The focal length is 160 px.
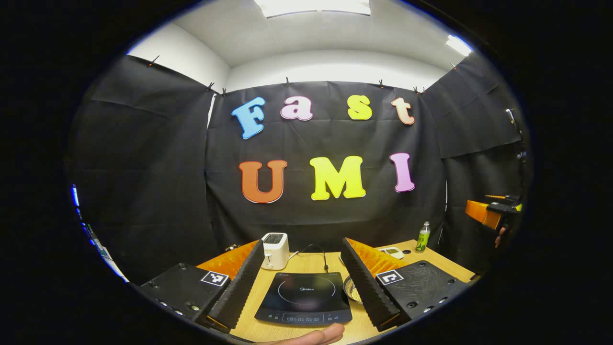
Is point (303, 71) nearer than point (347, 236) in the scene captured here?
No

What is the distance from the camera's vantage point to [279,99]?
3.461ft

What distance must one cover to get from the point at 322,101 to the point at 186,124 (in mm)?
1033

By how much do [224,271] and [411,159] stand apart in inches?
46.68

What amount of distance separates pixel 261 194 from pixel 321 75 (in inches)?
56.39

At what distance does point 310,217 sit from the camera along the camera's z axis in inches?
36.59

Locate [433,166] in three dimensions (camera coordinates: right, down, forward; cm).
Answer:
(98.0, -7.4, 86.1)

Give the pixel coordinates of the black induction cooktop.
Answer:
(304, 297)

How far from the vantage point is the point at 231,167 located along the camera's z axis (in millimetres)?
976

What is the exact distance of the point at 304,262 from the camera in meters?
0.699

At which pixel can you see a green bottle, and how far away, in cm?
[423,237], 56.4 cm

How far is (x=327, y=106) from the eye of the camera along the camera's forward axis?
102.3 centimetres

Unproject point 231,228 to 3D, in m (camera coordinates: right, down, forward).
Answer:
(-0.517, 0.425, 0.927)

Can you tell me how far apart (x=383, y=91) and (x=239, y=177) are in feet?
4.691

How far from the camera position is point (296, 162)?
98.1cm

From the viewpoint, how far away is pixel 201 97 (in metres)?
0.903

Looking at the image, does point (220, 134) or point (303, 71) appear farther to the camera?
point (303, 71)

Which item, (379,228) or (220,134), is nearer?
(379,228)

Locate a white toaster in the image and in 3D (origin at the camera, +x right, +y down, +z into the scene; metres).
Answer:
(275, 249), at (-0.133, 0.377, 0.597)

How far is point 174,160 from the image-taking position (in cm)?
70.8

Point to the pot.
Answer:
(352,290)
